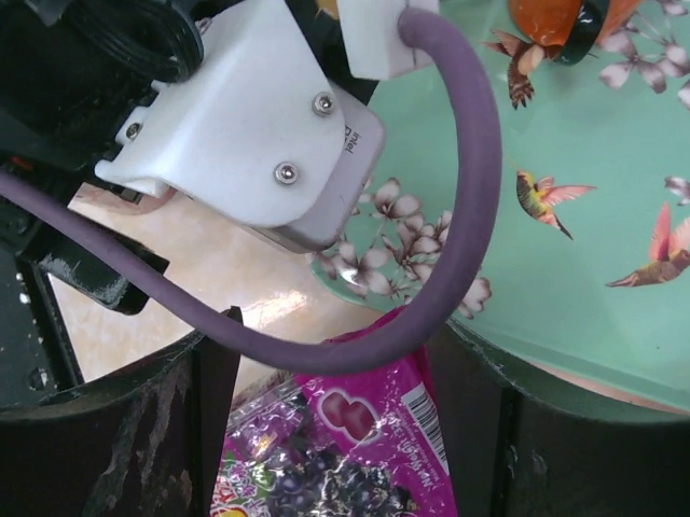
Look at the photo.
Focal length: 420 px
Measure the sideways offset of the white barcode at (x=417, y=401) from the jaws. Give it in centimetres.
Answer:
right by 4.4 cm
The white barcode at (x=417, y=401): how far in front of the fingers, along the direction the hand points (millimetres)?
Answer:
11 mm
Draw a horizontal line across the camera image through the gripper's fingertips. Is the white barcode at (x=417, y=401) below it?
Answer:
yes
